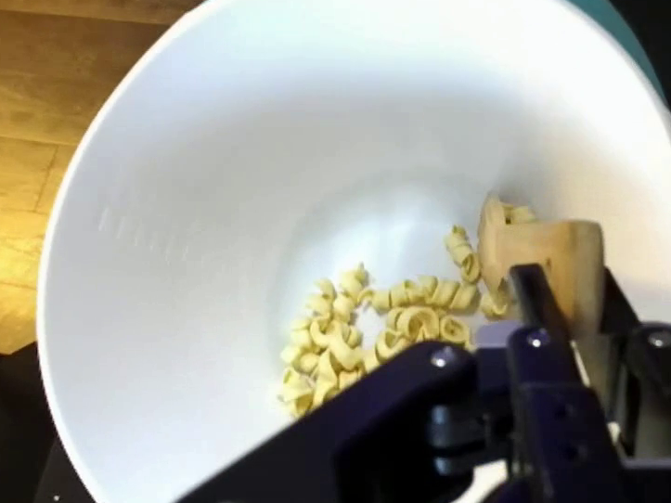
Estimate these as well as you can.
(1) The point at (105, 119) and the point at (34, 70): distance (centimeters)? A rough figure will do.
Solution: 138
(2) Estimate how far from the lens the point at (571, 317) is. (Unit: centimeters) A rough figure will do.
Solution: 15
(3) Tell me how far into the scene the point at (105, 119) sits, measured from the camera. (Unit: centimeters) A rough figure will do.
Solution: 34
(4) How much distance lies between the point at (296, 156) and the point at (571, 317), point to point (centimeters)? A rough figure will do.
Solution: 28
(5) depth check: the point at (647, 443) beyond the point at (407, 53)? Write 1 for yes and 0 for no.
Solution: 0
